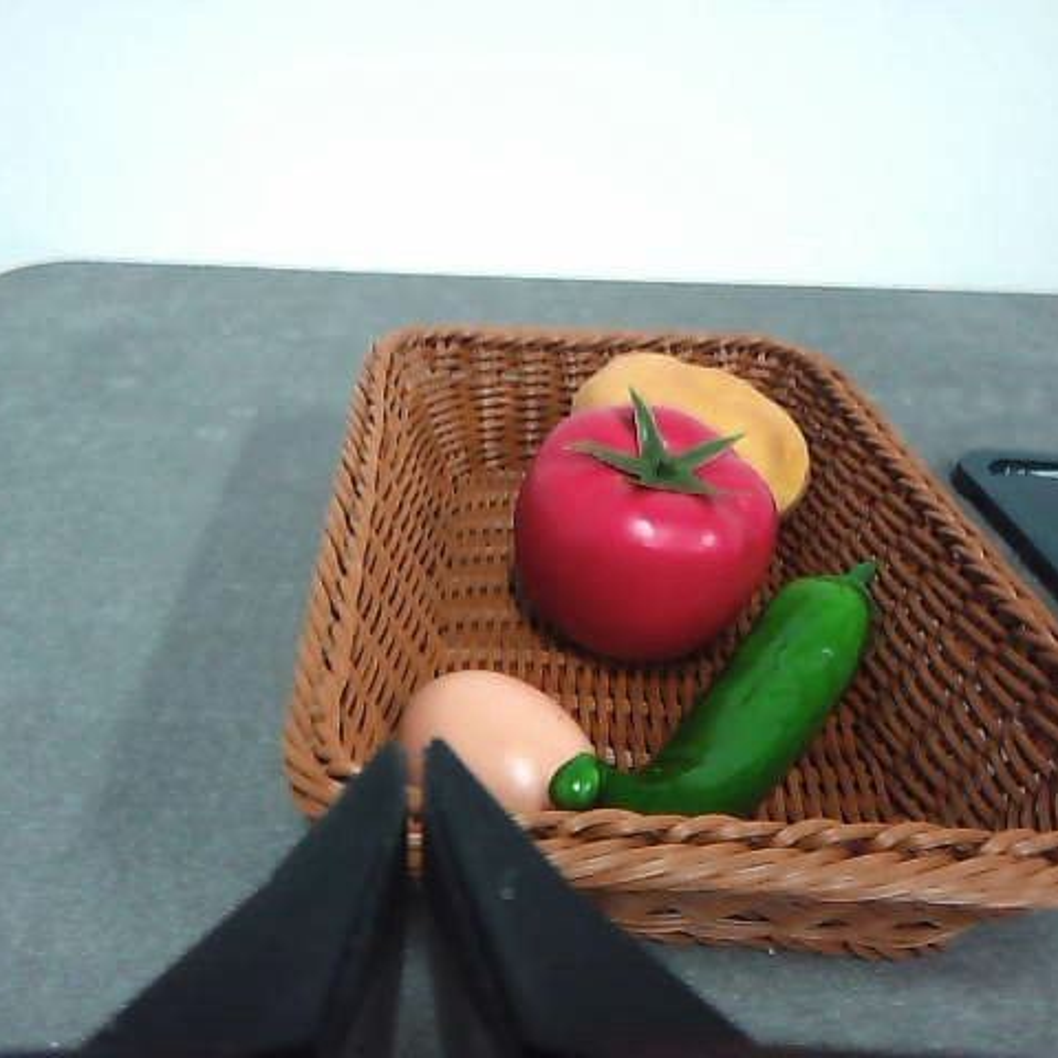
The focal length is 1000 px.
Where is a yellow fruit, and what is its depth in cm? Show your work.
Location: (719, 397)
Endpoints: (602, 366), (807, 469)
Apparent size = sqrt((807 - 602)^2 + (469 - 366)^2) = 229 px
Physical size: about 8.7 cm
Depth = focal length * physical size / apparent size = 1000 * 8.7 / 229 = 38.0 cm
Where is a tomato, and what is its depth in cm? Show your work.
Location: (642, 552)
Endpoints: (530, 469), (751, 597)
Apparent size = sqrt((751 - 530)^2 + (597 - 469)^2) = 255 px
Physical size: about 7.7 cm
Depth = focal length * physical size / apparent size = 1000 * 7.7 / 255 = 30.2 cm
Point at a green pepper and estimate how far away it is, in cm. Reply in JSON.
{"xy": [739, 739], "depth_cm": 26.9}
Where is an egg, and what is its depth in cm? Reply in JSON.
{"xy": [510, 732], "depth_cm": 24.7}
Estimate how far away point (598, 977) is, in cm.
7.4
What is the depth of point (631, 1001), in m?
0.071
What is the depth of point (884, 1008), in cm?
24.1
